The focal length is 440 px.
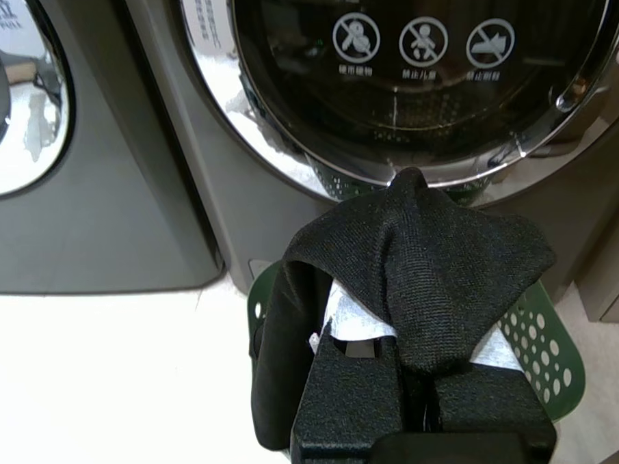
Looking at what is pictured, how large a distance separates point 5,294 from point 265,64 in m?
0.824

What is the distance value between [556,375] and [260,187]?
1.555 feet

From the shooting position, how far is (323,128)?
22.57 inches

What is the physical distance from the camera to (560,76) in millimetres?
485

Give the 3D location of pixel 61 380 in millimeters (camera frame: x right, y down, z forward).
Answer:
(-452, 272, 864)

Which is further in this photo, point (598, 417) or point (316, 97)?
point (598, 417)

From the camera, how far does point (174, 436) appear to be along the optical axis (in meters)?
0.769

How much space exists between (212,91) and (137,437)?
0.586m

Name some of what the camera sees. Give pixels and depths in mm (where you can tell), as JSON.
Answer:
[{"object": "basket", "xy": [546, 358], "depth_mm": 546}, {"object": "black knit garment", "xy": [426, 263]}]

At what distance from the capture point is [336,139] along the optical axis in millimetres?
581

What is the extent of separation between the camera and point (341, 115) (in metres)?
0.556

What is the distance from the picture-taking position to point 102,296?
3.206ft

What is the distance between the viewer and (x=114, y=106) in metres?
0.628

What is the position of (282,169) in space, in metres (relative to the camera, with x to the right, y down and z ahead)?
(-0.037, -0.086, 0.626)

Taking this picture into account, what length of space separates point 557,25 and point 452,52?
4.38 inches

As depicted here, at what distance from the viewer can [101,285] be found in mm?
942

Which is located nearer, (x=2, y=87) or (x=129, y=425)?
(x=2, y=87)

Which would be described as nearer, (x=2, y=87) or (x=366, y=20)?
(x=366, y=20)
